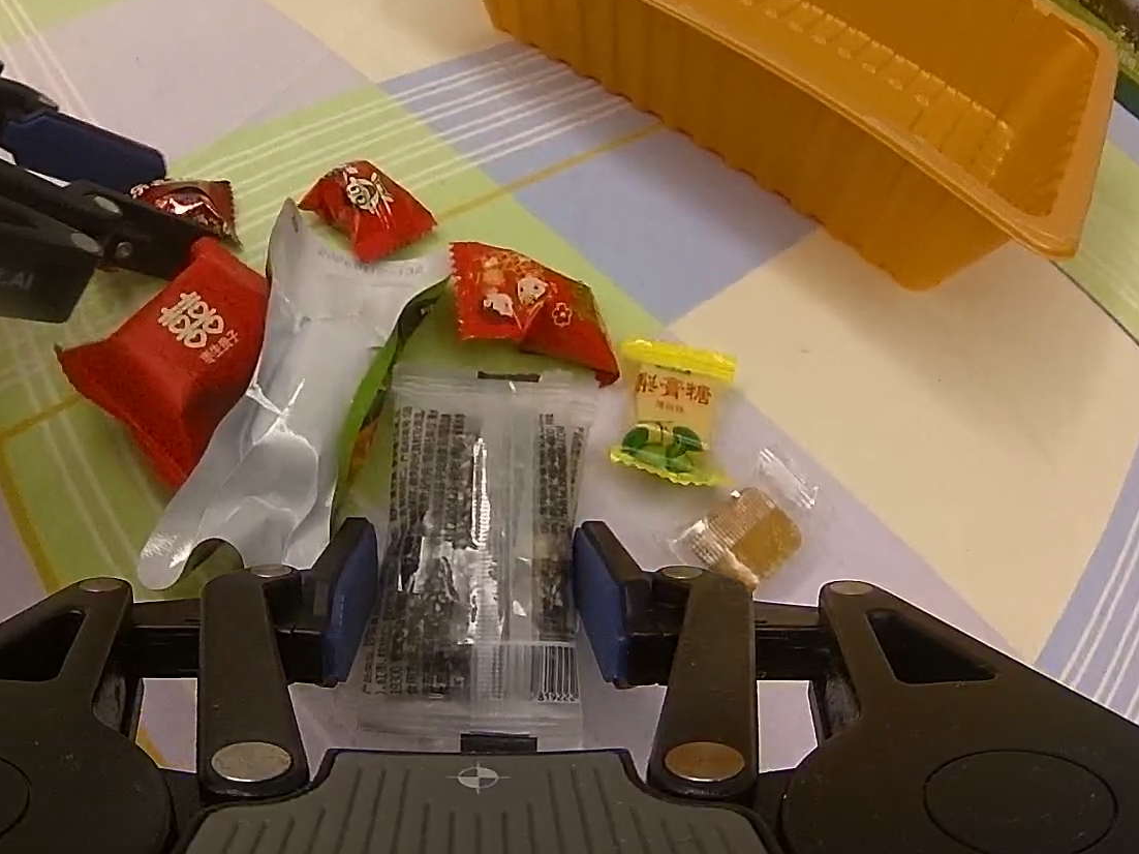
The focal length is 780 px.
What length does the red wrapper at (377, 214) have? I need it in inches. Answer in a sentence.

It's about 1.2 inches long.

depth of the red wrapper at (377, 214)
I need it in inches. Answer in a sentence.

The depth is 8.8 inches.

